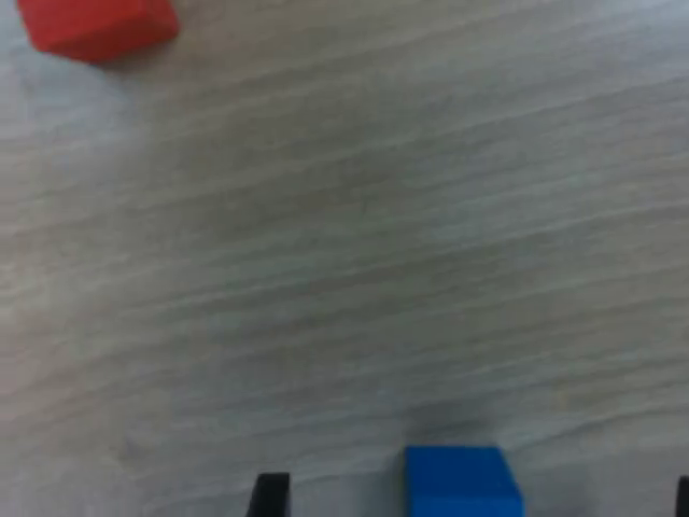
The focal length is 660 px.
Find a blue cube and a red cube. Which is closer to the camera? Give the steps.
Blue cube: pixel (453, 481), depth ≈ 15.8 cm
Red cube: pixel (92, 31), depth ≈ 13.8 cm
Depths: 13.8 < 15.8
Closer: red cube
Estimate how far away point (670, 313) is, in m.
0.170
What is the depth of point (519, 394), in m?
0.175
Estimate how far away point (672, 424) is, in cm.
17.5
